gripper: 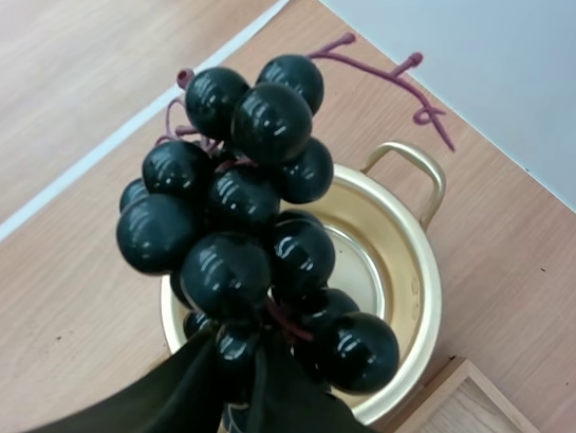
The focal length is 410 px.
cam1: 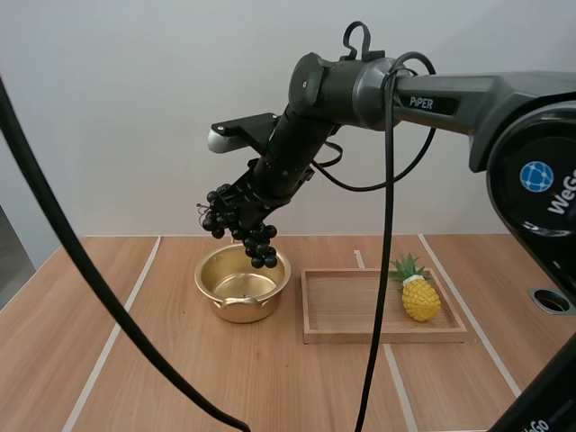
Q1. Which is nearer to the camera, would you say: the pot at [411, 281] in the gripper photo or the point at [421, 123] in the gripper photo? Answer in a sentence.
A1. I'd say the pot at [411, 281] in the gripper photo.

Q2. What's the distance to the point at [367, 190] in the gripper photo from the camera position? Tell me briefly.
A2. Depth: 25.2 cm.

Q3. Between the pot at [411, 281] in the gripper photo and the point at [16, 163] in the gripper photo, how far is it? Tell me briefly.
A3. Just about 34.6 cm.

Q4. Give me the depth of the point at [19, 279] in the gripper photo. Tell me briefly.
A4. Around 32.7 cm.

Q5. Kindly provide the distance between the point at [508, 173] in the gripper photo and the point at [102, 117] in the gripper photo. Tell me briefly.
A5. Estimated: 35.3 cm.

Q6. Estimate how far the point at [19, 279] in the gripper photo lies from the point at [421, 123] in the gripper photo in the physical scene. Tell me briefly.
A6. Looks like 35.5 cm.

